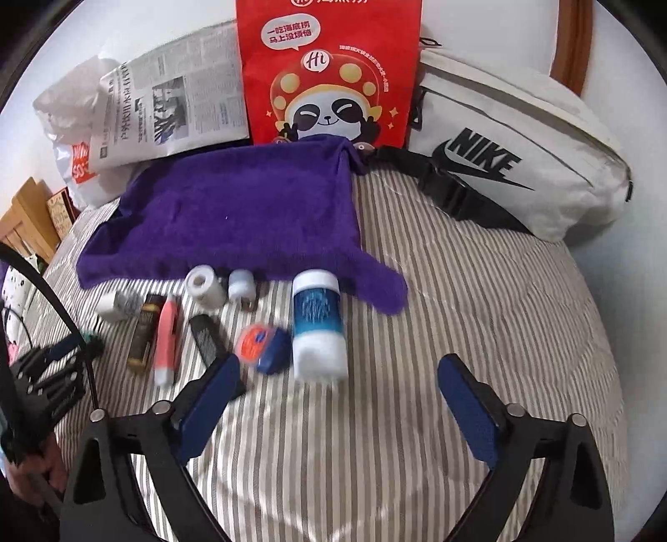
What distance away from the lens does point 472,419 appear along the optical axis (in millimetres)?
71

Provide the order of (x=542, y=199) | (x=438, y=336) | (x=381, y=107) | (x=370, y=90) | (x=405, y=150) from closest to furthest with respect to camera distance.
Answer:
(x=438, y=336), (x=542, y=199), (x=370, y=90), (x=381, y=107), (x=405, y=150)

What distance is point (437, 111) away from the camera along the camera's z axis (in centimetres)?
26.3

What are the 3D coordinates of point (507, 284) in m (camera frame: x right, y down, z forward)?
(0.174, 0.002, 0.225)

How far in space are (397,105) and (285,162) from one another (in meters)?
0.17

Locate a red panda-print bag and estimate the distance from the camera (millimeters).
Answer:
[330, 70], 242 millimeters

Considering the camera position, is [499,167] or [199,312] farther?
[499,167]

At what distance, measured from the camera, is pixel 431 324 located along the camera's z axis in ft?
0.66

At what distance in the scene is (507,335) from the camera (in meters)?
0.19

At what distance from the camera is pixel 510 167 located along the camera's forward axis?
234mm

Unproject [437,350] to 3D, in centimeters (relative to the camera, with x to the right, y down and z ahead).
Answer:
(7.7, 5.3, 18.7)

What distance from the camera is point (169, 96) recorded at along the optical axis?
0.24 m

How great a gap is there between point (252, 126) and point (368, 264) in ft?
0.93

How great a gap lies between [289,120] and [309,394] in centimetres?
33.2

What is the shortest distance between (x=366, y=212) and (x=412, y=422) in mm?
217

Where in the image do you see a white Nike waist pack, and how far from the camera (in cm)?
(513, 157), 22.3 cm

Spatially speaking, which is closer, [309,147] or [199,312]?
[199,312]

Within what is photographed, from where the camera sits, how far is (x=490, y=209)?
0.856ft

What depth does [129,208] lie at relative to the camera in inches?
10.48
